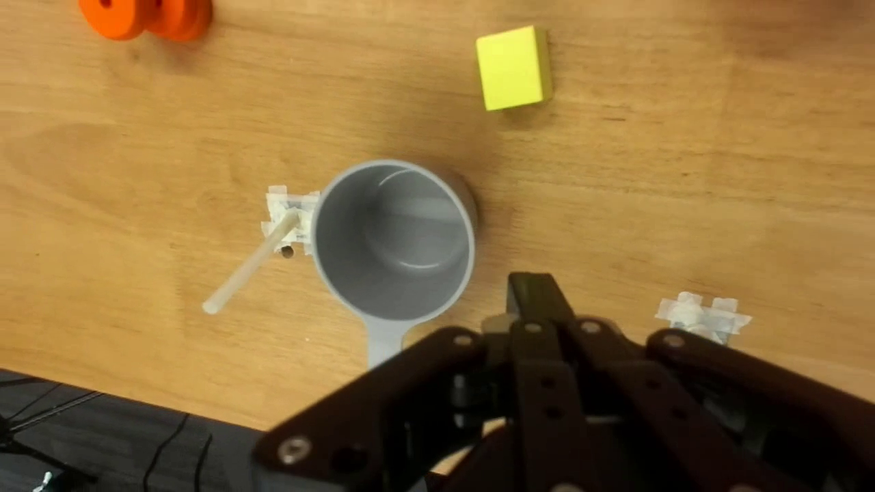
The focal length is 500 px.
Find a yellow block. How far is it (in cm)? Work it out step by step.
Pixel: (511, 52)
Opposite edges: (509, 30), (521, 105)
Apparent size = sqrt((521 - 509)**2 + (105 - 30)**2) = 76 px
Actual size ~ 3.4 cm
Distance = focal length * actual size / apparent size = 500 * 3.4 / 76 = 22.4 cm
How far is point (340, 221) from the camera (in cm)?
27.7
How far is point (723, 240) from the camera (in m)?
0.273
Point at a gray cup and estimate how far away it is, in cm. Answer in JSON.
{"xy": [396, 210], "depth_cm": 30.5}
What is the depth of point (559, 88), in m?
0.265
